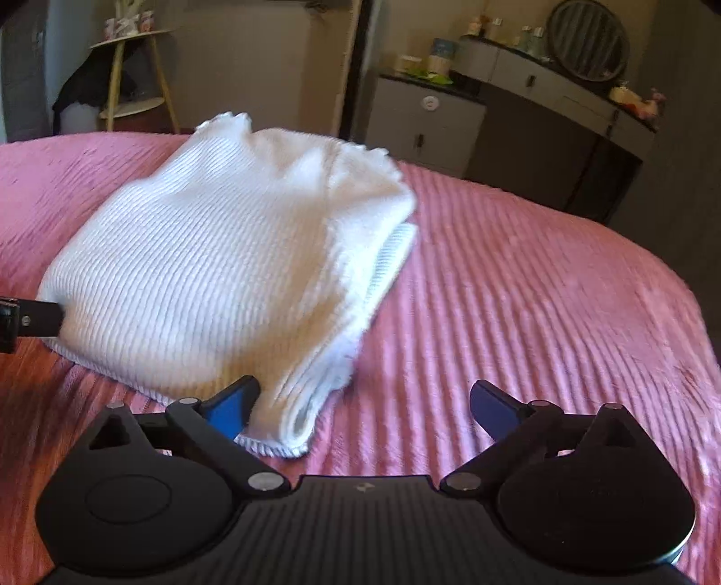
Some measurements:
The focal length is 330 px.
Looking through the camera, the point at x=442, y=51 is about 43.0 inches away.
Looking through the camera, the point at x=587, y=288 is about 10.3 inches away.
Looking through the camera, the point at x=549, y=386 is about 7.2 inches away.
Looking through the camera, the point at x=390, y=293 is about 8.5 inches away.
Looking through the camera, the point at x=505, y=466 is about 2.4 inches away.
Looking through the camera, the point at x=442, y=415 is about 6.4 inches away.
